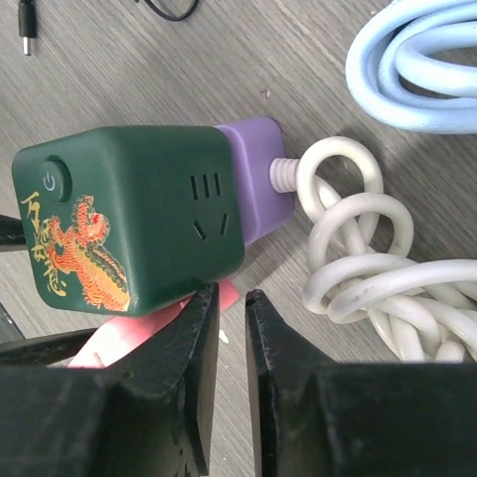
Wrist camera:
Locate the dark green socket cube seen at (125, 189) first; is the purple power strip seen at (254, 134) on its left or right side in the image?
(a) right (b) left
a
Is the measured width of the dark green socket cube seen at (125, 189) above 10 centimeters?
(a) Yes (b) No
b
